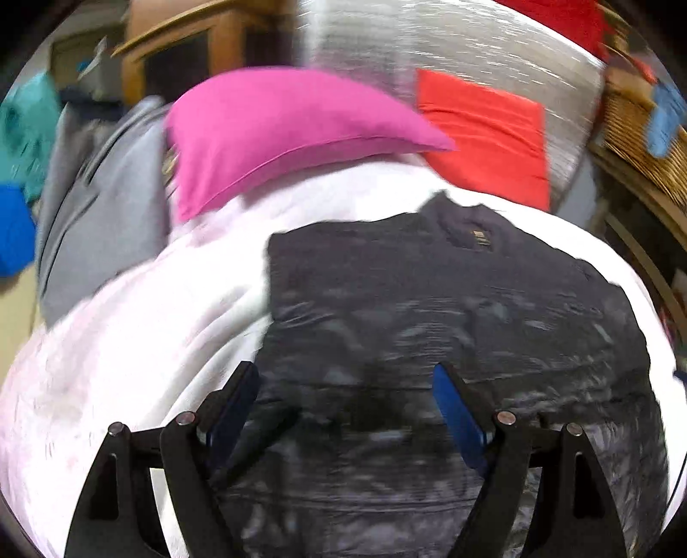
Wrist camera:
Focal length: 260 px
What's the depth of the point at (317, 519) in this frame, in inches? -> Roughly 4.0 in.
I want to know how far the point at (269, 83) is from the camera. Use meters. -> Approximately 0.229 m.
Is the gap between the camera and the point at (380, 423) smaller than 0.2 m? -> Yes
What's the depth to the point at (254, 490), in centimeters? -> 10.9 cm.
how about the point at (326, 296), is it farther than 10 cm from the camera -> Yes
